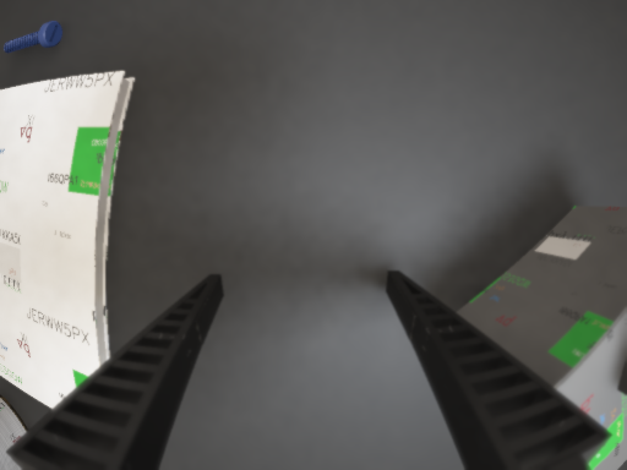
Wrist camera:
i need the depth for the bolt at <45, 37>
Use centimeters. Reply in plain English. The camera is separated from the bolt at <45, 37> by 10 cm.
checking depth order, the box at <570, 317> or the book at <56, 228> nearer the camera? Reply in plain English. Checking the box at <570, 317> against the book at <56, 228>, the one with less depth is the box.
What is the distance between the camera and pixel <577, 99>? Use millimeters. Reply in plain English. Looking through the camera, pixel <577, 99> is about 109 mm away.
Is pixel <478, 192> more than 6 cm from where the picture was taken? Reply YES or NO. YES.
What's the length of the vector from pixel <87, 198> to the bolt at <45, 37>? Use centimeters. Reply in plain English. The real-world distance between pixel <87, 198> and the bolt at <45, 37> is approximately 10 cm.
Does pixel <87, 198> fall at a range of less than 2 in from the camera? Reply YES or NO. NO.
